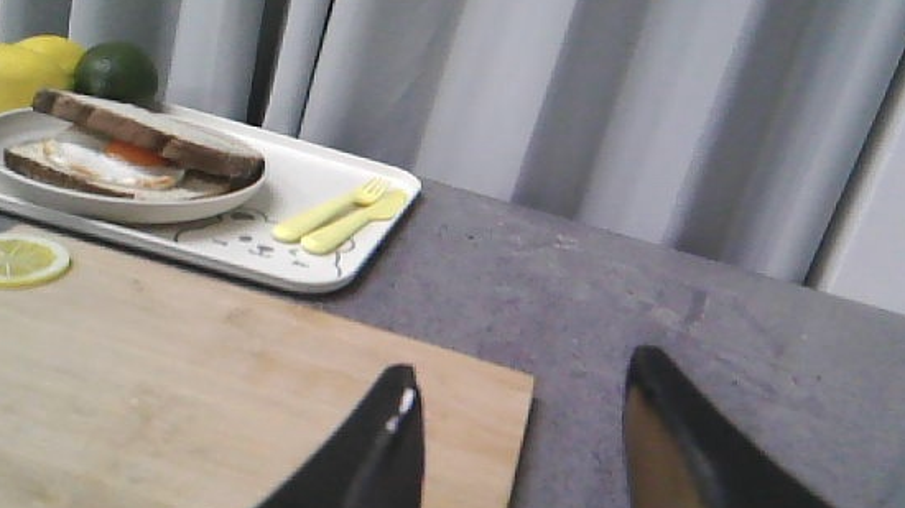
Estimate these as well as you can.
how far forward must the claw go to be level with the lemon at [28, 262]
Reply in plain English.
=> About 30.9 cm, forward only.
What's the along-axis gap between the gripper tips and the wooden cutting board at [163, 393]? Reply in plain English.
=> Approximately 22.7 cm.
Need the left-right offset of the lemon at [28, 262] wrt the fingertips. Reply in plain English.
=> 27.3 cm left, more or less.
Does reaching the wooden cutting board mean moving the hand left or right? Reply in plain English.
=> From what I can see, left.
